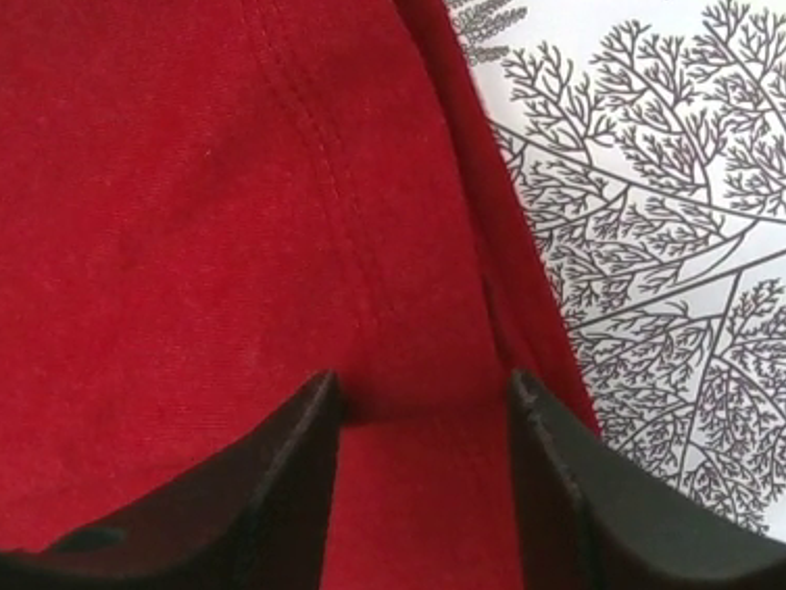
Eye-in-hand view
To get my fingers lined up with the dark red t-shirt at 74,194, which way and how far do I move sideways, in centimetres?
7 to the left
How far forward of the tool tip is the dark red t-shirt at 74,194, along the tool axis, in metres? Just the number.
0.04
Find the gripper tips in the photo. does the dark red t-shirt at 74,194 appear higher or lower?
higher
